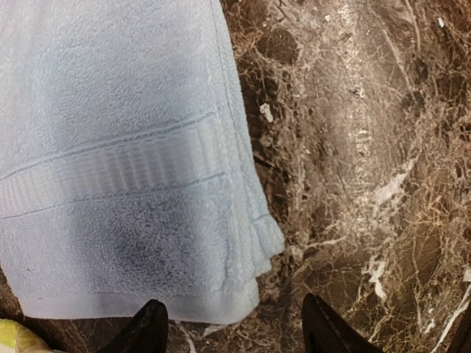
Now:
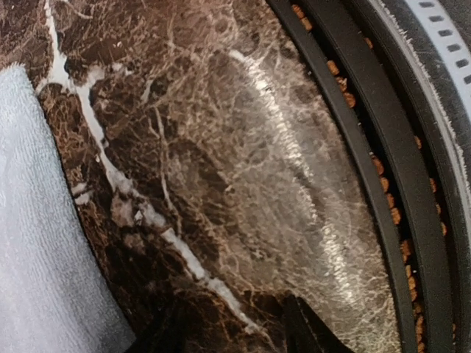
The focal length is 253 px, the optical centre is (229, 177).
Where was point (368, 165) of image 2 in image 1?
out of view
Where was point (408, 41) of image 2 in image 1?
out of view
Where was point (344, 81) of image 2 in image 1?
out of view
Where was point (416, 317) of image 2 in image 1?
out of view
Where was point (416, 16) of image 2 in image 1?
out of view
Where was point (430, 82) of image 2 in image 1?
out of view
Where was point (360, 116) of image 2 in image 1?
out of view
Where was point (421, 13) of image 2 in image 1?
out of view
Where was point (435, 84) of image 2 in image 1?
out of view
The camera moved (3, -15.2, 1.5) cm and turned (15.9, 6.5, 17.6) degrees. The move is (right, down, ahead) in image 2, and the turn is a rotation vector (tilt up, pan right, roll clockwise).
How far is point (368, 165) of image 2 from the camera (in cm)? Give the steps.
Match in image 1: out of view, so can't triangulate
Estimated depth ≈ 9.8 cm
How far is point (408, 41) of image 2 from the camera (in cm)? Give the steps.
Match in image 1: out of view, so can't triangulate
Estimated depth ≈ 9.8 cm
